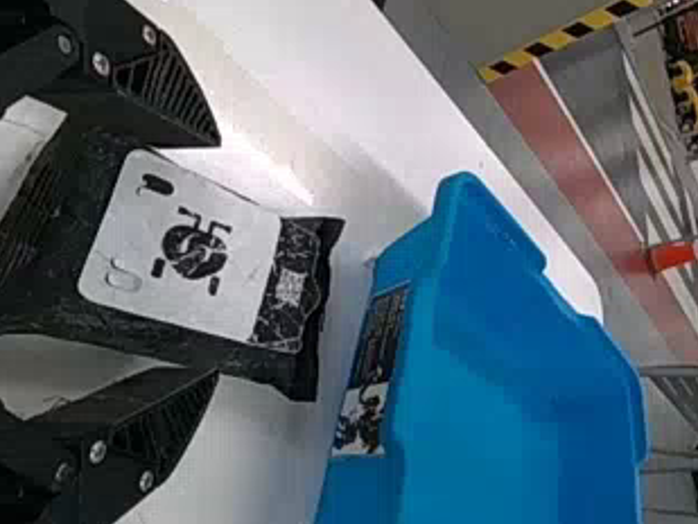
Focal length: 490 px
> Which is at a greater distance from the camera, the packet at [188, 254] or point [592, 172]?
The farther one is point [592, 172].
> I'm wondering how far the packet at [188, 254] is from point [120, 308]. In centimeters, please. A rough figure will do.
3 cm
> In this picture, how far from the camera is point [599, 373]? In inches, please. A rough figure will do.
17 in or so.
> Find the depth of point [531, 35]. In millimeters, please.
Approximately 2140 mm.
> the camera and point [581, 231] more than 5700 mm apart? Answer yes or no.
No
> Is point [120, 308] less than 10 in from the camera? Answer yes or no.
Yes
